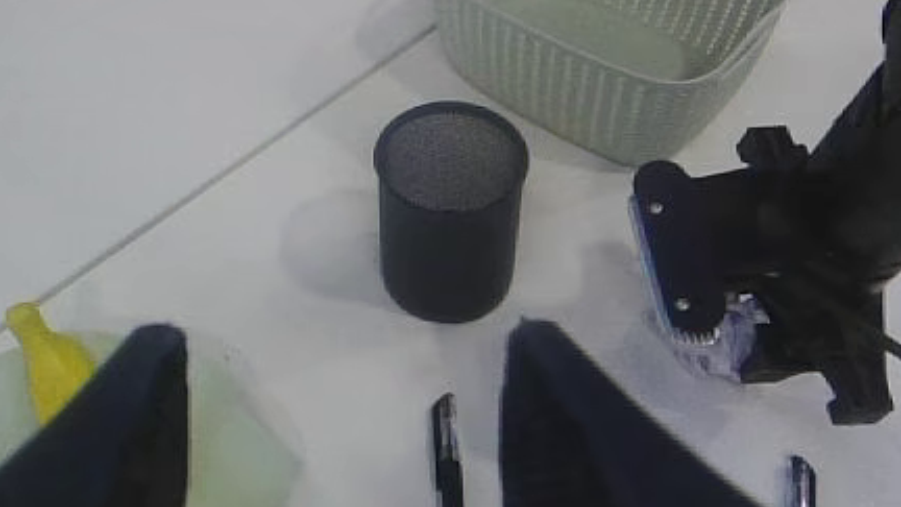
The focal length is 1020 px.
the pen at (445, 412) distance from lens: 549 millimetres
the pen at (445, 412) alignment move from the gripper axis: Right 59 millimetres; down 267 millimetres
